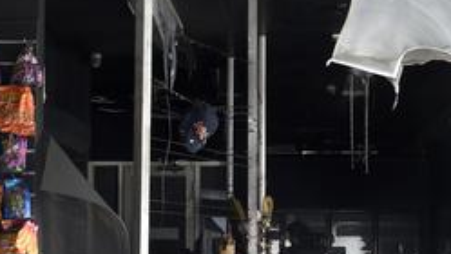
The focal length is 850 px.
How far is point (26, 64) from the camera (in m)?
4.441
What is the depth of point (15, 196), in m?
4.367
